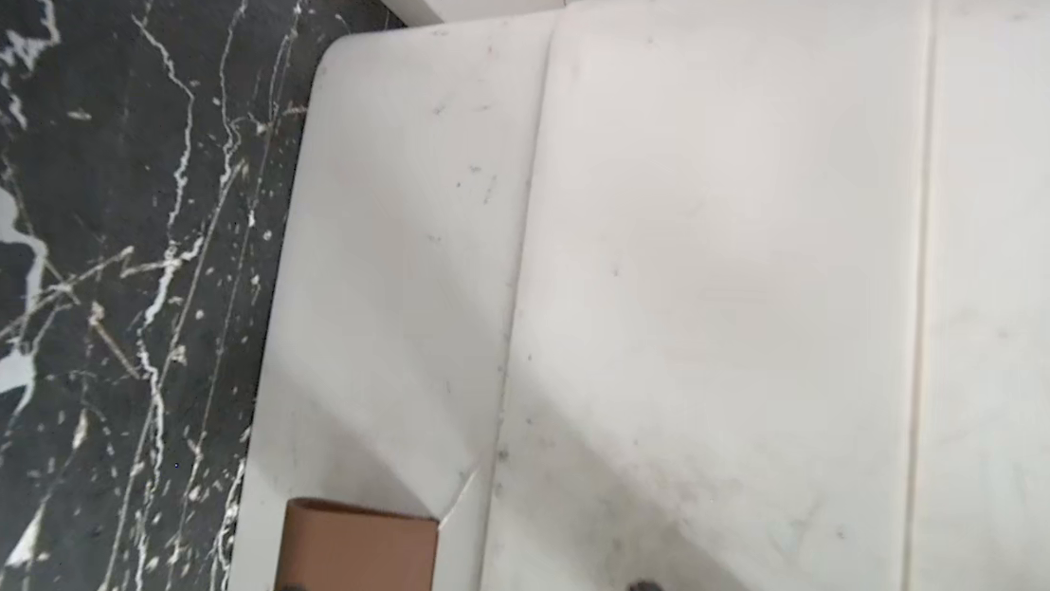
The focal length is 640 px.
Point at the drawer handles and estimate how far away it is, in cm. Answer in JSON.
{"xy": [360, 556], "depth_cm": 14.1}
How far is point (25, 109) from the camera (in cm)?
12.3
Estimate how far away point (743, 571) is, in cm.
11.4
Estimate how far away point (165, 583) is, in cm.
15.6
